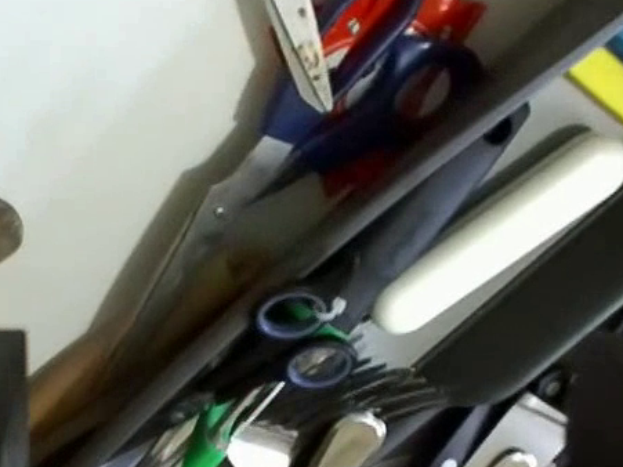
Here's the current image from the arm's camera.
Estimate how far the blades at <283, 7> lies from the spot at pixel <62, 279> in the physical scene. Measure in millimetres. Just the number. -> 135
How far is the blades at <283, 7> from where the picture was taken? Measure in millimetres. Just the number. -> 355
What depth does the camera see the spot at pixel <609, 246> at? Measure in millimetres. Just the number. -> 442
Give me the range from the camera to the spot at pixel <62, 279>. Measure in millimetres. Just the number. -> 391
distance from camera to the spot at pixel <299, 104>? Measure in millimetres. Just the number. -> 375
Estimate the camera's range to the spot at pixel <252, 382>. Measure in millimetres. Just the number. -> 388
